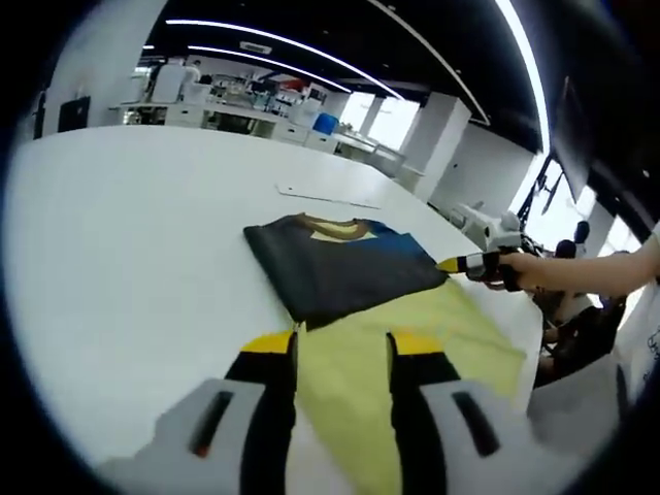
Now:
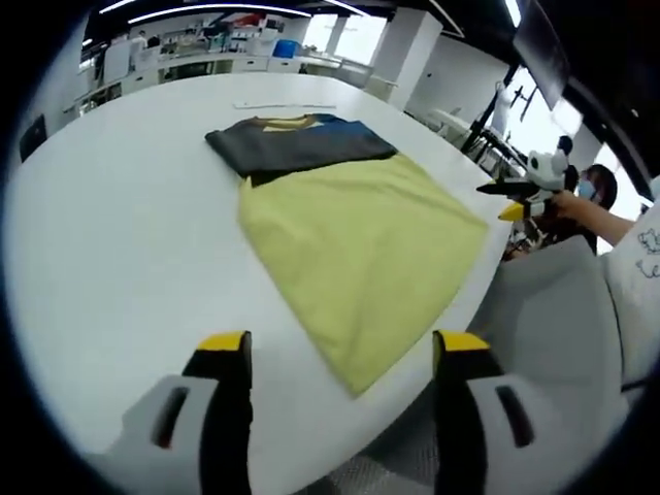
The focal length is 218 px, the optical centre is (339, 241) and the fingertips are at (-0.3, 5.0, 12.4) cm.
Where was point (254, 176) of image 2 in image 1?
[310, 320]
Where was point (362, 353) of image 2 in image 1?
out of view
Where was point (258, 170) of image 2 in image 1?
[315, 312]
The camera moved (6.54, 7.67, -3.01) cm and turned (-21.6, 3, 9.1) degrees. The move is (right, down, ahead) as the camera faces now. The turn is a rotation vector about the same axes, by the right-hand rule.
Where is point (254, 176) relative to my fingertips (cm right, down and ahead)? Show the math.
Same point in image 1: (310, 320)
Lens distortion: too large to triangulate
Estimated depth ≈ 24.3 cm
Right of the camera ≈ -10.4 cm
Down from the camera ≈ -7.9 cm
Offset = (right, down, depth) - fingertips = (-10.4, -7.9, 24.3) - (-0.3, 5.0, 12.4) = (-10.1, -12.9, 11.9) cm
Is that point where the fingertips would close? no
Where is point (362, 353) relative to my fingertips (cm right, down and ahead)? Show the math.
Same point in image 1: out of view, so can't triangulate
Estimated depth ≈ 15.5 cm
Right of the camera ≈ 1.8 cm
Down from the camera ≈ 8.8 cm
Offset = (right, down, depth) - fingertips = (1.8, 8.8, 15.5) - (-0.3, 5.0, 12.4) = (2.1, 3.8, 3.1) cm
Is that point where the fingertips would close? no
